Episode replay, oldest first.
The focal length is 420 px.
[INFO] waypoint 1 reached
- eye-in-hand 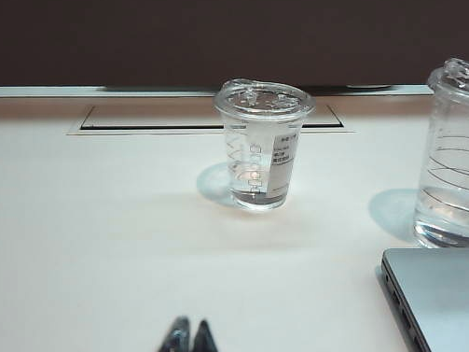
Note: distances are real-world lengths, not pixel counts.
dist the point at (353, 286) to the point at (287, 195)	13.3 centimetres
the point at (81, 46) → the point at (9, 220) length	33.2 centimetres
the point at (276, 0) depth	62.0 centimetres
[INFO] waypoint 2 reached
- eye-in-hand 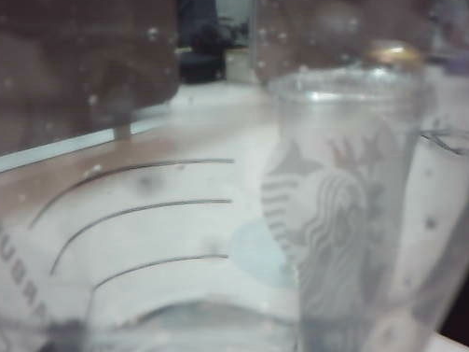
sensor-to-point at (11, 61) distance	58.4 centimetres
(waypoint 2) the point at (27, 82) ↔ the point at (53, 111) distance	6.2 centimetres
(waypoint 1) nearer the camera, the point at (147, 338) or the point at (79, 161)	the point at (147, 338)
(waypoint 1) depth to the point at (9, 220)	40.3 centimetres
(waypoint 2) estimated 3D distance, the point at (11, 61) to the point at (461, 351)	61.2 centimetres
